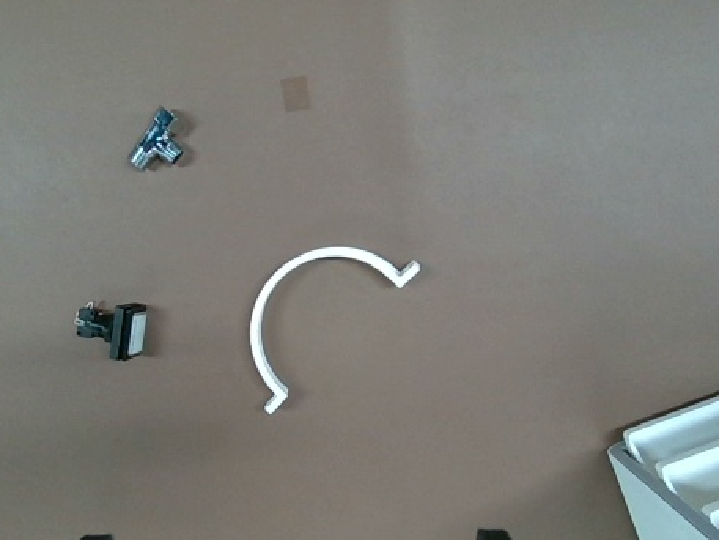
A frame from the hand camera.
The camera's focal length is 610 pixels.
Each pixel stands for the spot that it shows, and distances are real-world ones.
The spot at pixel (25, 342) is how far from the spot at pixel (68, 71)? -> Around 0.257 m
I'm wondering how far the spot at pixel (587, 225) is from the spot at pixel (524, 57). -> Around 0.164 m
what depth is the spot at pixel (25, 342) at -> Around 0.574 m
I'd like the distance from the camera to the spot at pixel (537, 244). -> Around 0.582 m
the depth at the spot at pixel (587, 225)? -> Around 0.582 m
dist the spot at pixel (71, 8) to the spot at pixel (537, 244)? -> Around 0.475 m
